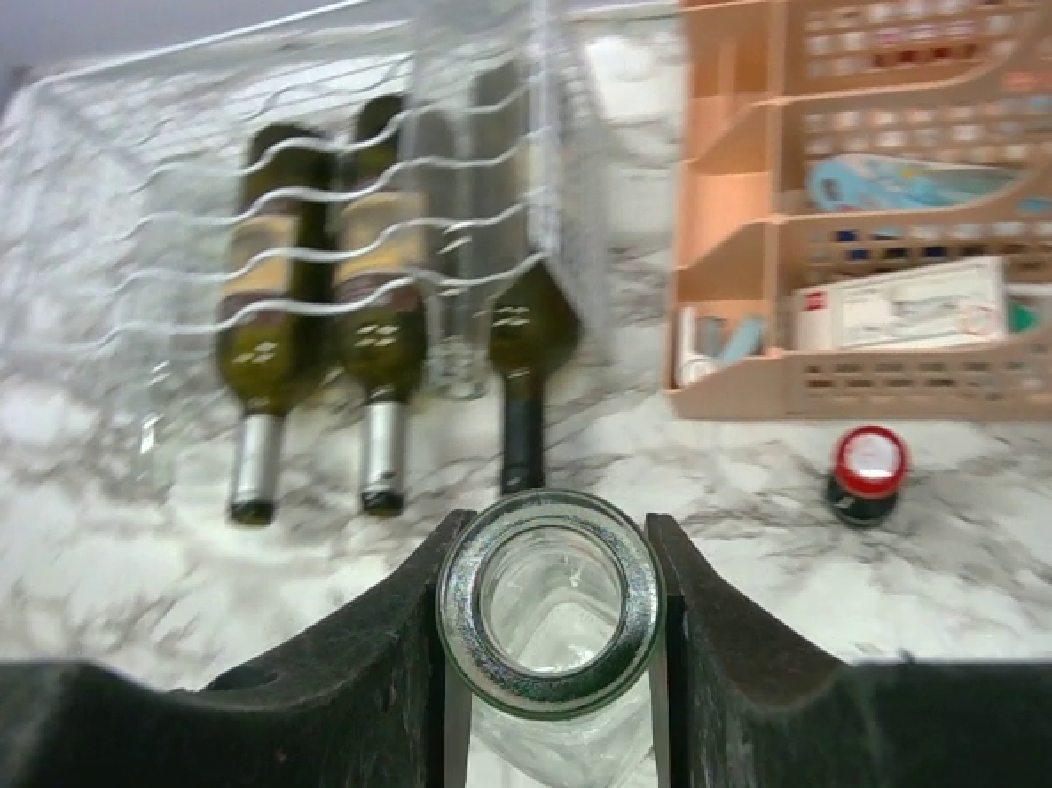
Which direction, right or left as seen by the camera, moves the red cap at (871, 449) horizontally farther from the bottle at (270, 348)?
[A] right
[B] left
A

If the photo is flipped horizontally, on which side of the red cap at (871, 449) would the bottle at (270, 348) appear: right or left?
[A] right
[B] left
A

